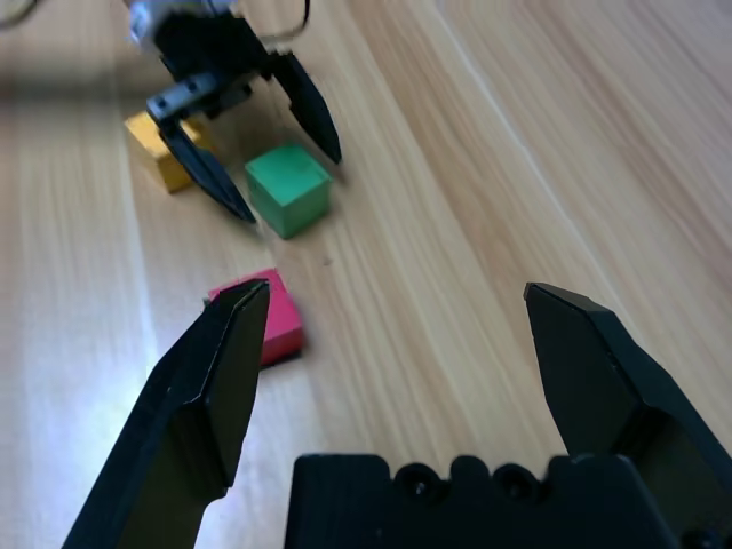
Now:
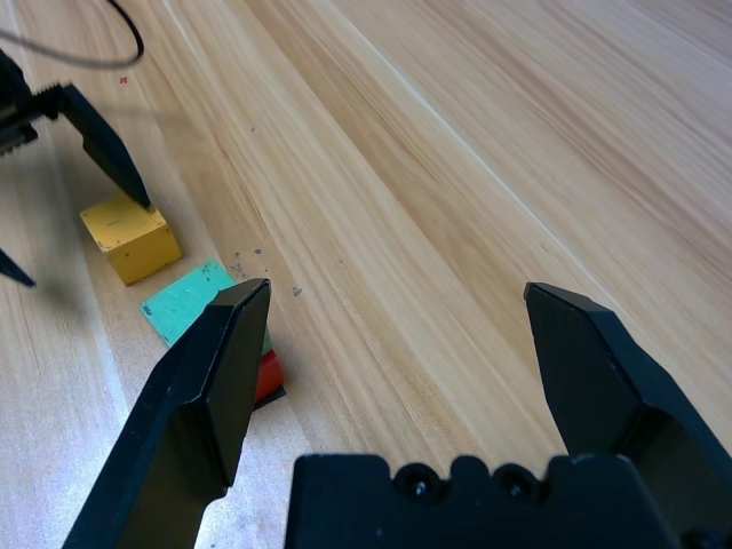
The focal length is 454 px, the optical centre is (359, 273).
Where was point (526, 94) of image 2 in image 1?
[590, 98]
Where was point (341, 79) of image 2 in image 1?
[405, 53]
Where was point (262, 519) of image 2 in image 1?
[263, 466]
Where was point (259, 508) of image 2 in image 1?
[261, 456]
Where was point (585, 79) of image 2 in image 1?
[655, 92]
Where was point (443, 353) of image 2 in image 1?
[456, 346]
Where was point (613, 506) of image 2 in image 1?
on the gripper
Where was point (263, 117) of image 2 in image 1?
[321, 80]
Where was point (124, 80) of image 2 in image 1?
hidden
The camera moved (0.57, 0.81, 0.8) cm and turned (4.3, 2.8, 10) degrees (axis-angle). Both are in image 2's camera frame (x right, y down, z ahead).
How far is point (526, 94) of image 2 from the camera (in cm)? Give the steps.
Match in image 1: (590, 98)
Lens distortion: small
With the camera's turn undone = (590, 98) rotated by (-4.3, -2.8, -10) degrees = (528, 106)
Parallax in y = 106 - 94 = 12 px
Pixels from centre = 106 - 273 = -167 px
Depth = (focal length * move down - pixels from centre * move ahead) / parallax = (454 * 0.81 - (-167) * 0.8) / 12 = (367.74 - (-133.6)) / 12 = 501.34 / 12 = 41.8 cm
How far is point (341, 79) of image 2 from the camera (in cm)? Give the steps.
Match in image 1: (405, 53)
Lens distortion: small
With the camera's turn undone = (405, 53) rotated by (-4.3, -2.8, -10) degrees = (347, 91)
Parallax in y = 91 - 79 = 12 px
Pixels from centre = 91 - 273 = -182 px
Depth = (focal length * move down - pixels from centre * move ahead) / parallax = (454 * 0.81 - (-182) * 0.8) / 12 = (367.74 - (-145.6)) / 12 = 513.34 / 12 = 42.8 cm
